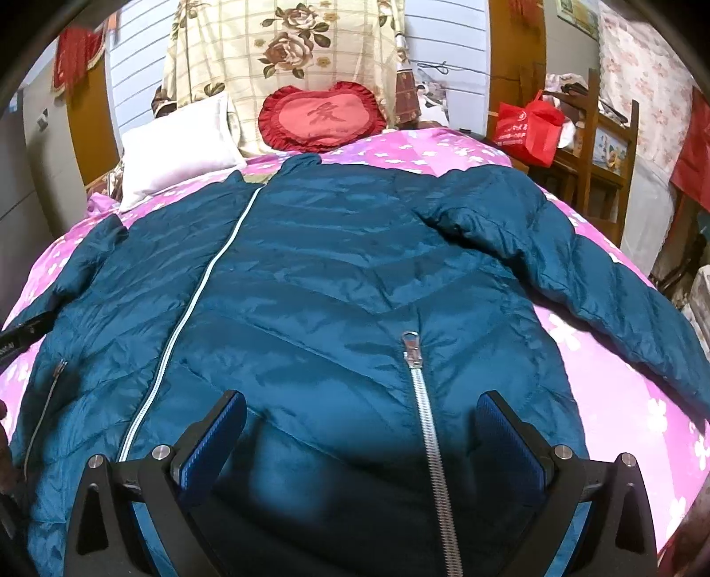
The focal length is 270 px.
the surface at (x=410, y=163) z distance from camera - 552 millimeters.
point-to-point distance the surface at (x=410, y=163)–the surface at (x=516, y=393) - 575 millimeters.
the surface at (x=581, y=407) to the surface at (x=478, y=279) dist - 130 millimeters.
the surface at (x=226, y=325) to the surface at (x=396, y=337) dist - 119 millimeters.
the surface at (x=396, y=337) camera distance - 172 millimeters.
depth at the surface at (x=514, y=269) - 212 millimeters.
